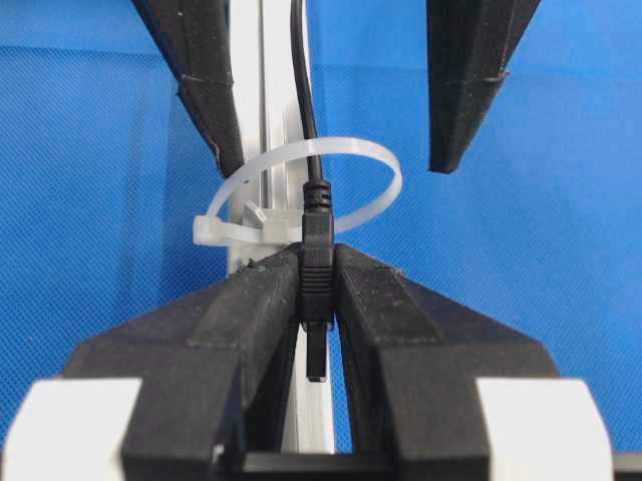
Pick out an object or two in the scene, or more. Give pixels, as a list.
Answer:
- wire (302, 79)

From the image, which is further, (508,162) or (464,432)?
(508,162)

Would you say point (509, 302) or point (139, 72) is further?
point (139, 72)

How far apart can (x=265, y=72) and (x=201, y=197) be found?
0.165ft

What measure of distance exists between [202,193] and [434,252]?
3.43 inches

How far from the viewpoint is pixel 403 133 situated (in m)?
0.259

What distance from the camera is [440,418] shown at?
0.064 metres

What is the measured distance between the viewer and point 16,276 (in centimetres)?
20.5

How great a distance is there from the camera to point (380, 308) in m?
0.095

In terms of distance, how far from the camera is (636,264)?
0.243 meters

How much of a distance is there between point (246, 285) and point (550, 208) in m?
0.177

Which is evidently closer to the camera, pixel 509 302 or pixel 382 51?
pixel 509 302

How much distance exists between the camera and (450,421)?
0.064 metres

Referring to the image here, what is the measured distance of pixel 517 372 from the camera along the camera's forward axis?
0.070m

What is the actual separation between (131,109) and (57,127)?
0.028m

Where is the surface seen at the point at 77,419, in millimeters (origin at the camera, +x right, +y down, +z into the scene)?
(-23, 19, 65)

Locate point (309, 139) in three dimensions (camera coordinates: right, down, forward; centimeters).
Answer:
(0.0, -2.6, 17.0)

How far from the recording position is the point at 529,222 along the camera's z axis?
0.246m
